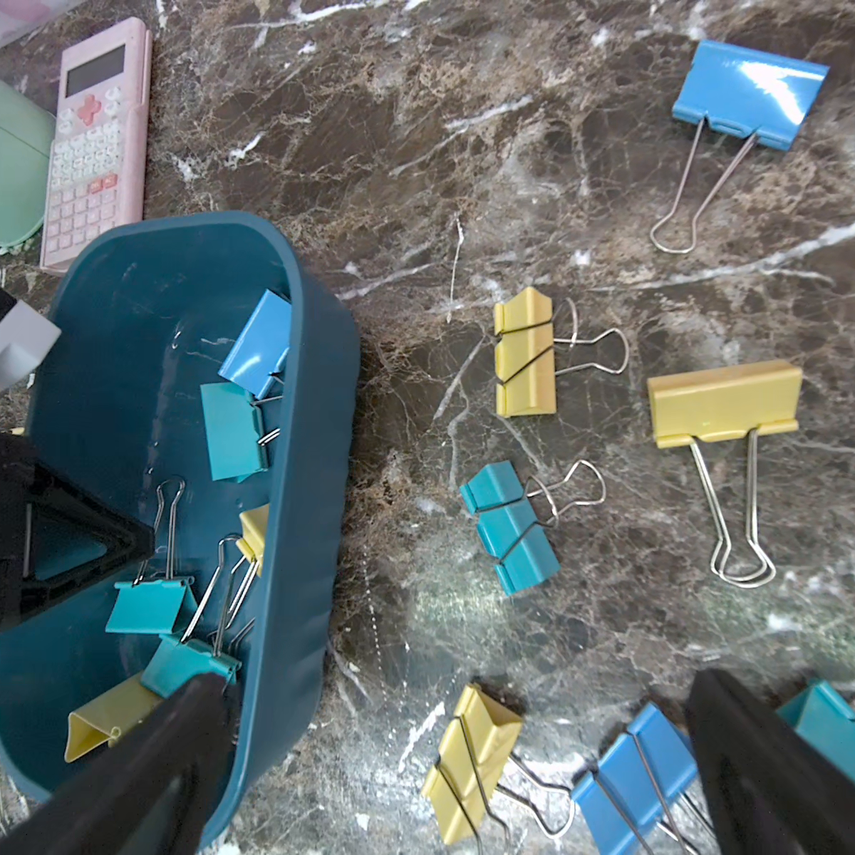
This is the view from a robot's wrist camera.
End effector frame, image vertical: up or down toward the dark teal storage box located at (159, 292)?
Up.
I want to know the distance between the gripper fingertips and the yellow binder clip located at (734, 402). No need to be exact.
About 0.15 meters.
Figure out whether the dark teal storage box lies left or right of the hand.
Left.
Tell me the along-axis distance from the gripper's tips to the blue clip located at (254, 363). No need to be exact.
About 0.18 meters.
How far does the TCP still need to travel forward to reach the level of the dark teal storage box? No need to be exact.
About 0.21 meters.
